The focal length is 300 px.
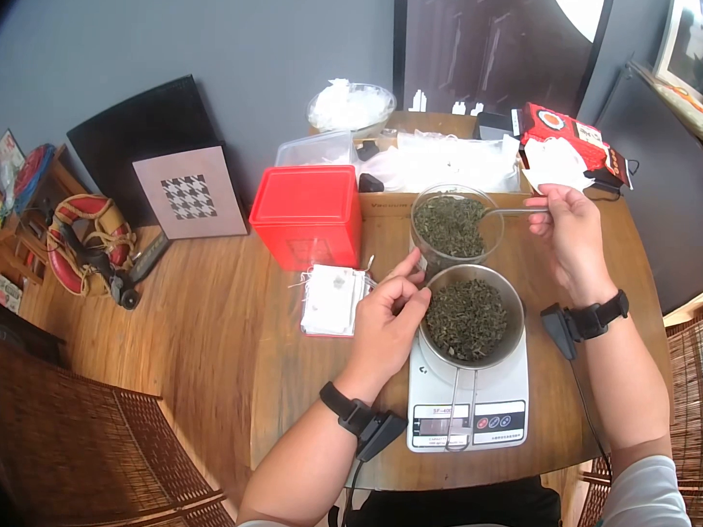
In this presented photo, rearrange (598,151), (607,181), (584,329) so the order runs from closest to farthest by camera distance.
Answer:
(584,329), (598,151), (607,181)

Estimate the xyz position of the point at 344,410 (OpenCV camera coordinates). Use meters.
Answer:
(-0.011, 0.152, 0.286)

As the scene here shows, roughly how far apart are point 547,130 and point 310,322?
48.9 centimetres

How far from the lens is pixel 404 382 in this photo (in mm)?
358

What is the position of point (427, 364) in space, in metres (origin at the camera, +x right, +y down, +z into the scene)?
(0.088, 0.121, 0.335)

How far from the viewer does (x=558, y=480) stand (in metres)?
0.682

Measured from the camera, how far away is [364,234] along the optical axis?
46.0 centimetres

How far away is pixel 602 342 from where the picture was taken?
224 mm

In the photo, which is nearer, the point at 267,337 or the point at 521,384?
the point at 521,384

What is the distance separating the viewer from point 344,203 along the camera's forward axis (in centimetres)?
34.3

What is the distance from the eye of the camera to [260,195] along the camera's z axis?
0.355 m

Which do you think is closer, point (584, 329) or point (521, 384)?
point (584, 329)

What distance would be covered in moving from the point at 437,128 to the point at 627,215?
45.2 centimetres

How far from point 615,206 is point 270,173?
64.3cm

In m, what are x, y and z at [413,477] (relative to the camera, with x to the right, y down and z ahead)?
(0.063, 0.263, 0.291)

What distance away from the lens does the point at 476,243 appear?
0.412 meters

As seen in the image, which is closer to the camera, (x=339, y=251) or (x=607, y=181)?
(x=339, y=251)

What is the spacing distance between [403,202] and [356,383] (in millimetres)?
261

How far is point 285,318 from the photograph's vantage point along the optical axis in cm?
41.0

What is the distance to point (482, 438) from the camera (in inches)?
11.50

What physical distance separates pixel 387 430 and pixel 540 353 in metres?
0.234

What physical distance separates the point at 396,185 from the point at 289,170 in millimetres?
161

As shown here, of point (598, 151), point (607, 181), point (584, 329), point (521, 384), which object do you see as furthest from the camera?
point (607, 181)
